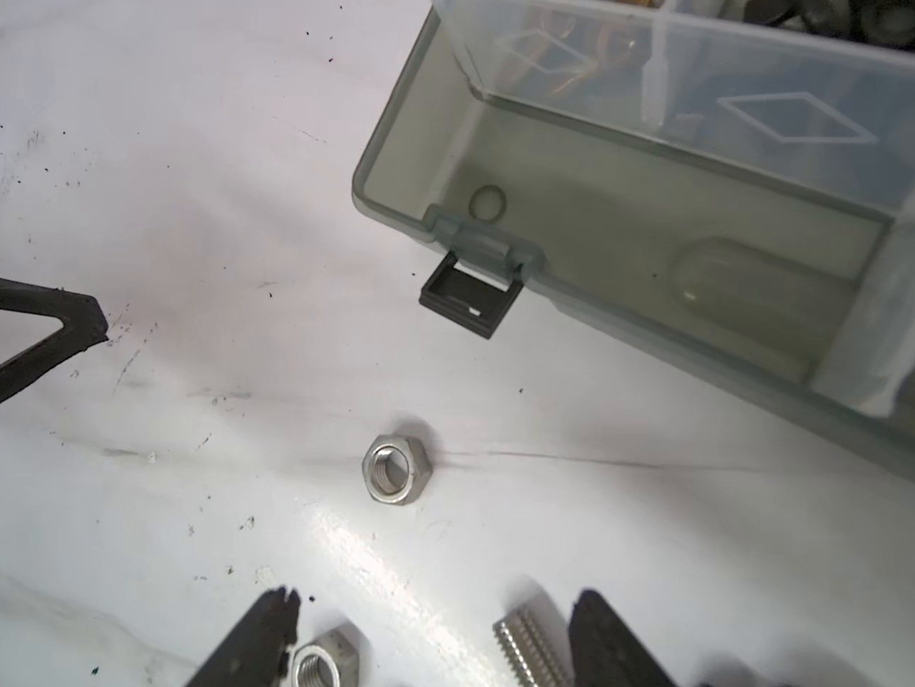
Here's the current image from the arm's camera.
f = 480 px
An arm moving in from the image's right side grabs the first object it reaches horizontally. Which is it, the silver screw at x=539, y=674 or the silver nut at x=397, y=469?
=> The silver screw.
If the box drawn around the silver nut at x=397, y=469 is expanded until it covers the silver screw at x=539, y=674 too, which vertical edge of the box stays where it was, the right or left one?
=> Left.
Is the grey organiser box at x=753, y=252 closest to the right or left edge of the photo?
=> Right.
